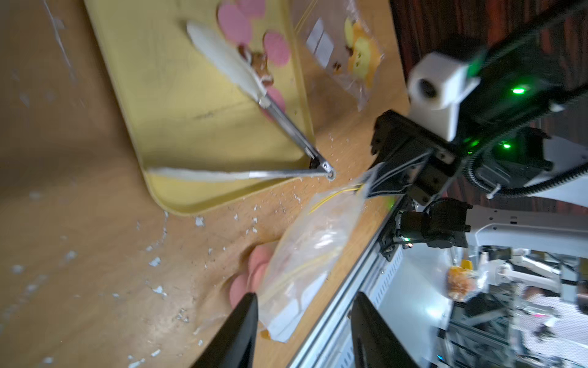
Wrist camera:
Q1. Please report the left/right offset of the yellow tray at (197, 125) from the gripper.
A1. The left/right displacement of the yellow tray at (197, 125) relative to the tool tip is 111 mm left.

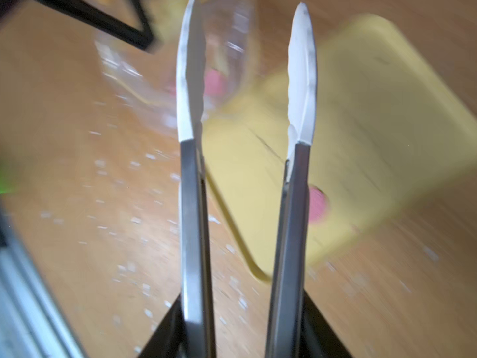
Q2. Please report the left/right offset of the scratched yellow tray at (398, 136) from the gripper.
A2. The left/right displacement of the scratched yellow tray at (398, 136) relative to the tool tip is 194 mm right.

